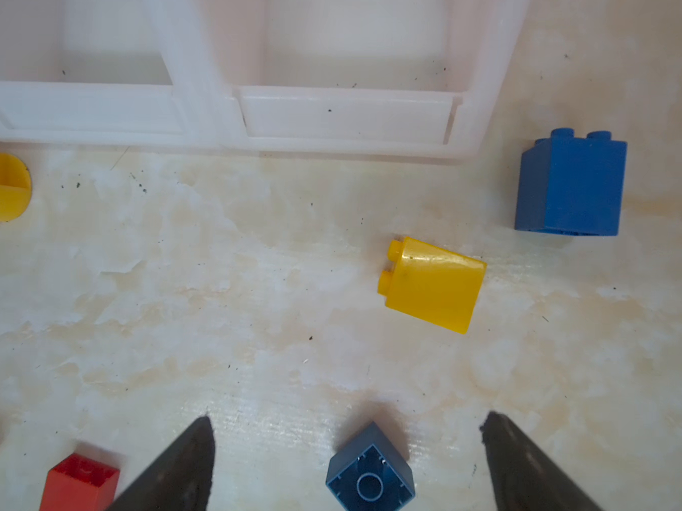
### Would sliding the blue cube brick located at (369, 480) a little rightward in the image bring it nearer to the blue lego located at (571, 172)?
Yes

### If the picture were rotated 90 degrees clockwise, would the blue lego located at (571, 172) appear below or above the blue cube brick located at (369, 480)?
Below

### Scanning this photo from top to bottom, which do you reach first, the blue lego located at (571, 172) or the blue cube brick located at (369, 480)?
The blue lego

